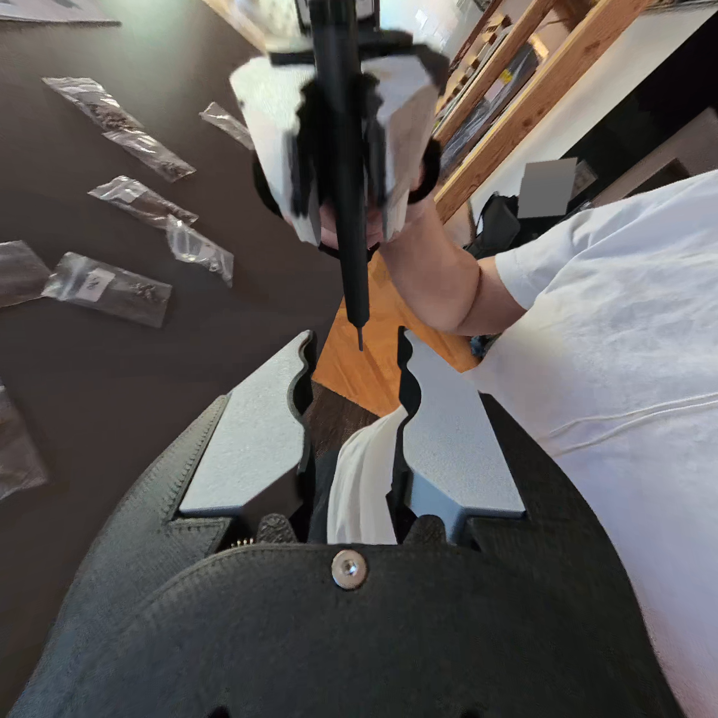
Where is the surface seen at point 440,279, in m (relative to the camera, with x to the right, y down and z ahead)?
(0.087, -0.085, 0.322)

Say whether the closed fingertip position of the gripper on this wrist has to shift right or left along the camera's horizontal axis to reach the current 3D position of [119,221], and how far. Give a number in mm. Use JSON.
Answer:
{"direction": "left", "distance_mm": 184}

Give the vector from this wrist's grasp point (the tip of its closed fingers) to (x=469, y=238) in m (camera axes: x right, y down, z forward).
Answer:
(1.685, -1.823, 4.422)

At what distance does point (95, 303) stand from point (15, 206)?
83mm

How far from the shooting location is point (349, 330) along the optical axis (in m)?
1.95

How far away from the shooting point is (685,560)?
0.14 metres

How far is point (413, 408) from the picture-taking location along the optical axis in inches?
4.06

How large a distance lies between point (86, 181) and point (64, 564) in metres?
0.26

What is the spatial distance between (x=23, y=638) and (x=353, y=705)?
0.549ft

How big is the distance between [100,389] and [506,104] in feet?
21.28

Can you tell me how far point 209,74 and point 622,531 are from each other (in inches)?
26.06

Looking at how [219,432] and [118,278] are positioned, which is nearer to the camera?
[219,432]

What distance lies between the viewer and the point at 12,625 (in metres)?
0.12

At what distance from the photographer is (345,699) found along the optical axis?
0.04 m

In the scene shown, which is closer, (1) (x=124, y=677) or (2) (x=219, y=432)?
(1) (x=124, y=677)

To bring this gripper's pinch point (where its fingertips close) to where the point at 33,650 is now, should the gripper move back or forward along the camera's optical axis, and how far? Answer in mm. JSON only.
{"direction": "back", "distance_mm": 35}

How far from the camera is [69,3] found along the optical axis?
13.00 inches

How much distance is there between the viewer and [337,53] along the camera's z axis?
101 millimetres

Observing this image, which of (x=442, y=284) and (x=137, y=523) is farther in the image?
(x=442, y=284)

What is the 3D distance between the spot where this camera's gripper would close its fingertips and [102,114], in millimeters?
338

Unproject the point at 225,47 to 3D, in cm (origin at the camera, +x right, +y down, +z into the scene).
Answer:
(-22.4, -52.3, 50.6)

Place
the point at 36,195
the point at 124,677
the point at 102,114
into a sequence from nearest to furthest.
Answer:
the point at 124,677, the point at 36,195, the point at 102,114

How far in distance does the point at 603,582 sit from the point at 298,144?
0.12 metres

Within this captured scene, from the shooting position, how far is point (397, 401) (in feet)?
6.08

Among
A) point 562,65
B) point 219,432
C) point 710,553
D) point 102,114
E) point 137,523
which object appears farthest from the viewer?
point 562,65

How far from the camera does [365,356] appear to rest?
1.92 meters

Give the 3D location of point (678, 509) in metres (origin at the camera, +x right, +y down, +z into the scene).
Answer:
(0.160, 0.075, 0.151)
